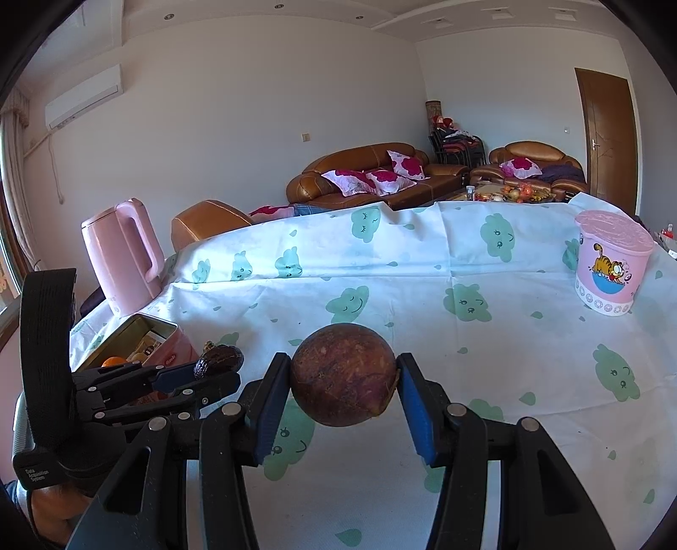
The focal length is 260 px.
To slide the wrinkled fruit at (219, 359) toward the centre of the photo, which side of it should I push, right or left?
left
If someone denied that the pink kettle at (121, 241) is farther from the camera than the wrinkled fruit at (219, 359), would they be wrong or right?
wrong
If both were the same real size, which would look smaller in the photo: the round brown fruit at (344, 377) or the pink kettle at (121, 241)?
the pink kettle
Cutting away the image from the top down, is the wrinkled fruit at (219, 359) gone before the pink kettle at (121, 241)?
no
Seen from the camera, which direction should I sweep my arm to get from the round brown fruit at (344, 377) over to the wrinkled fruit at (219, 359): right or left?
left
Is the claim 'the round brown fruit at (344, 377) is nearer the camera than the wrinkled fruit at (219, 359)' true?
yes
